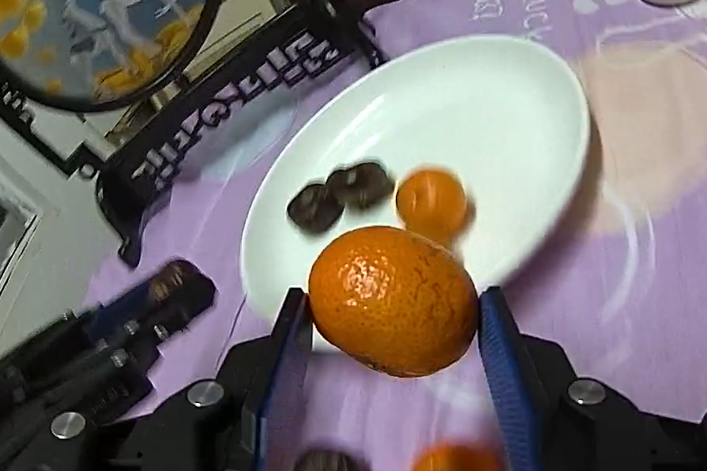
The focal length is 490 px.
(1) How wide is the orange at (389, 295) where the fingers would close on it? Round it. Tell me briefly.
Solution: Best guess: 4 cm.
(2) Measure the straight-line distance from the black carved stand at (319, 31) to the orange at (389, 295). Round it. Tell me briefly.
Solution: About 43 cm apart.
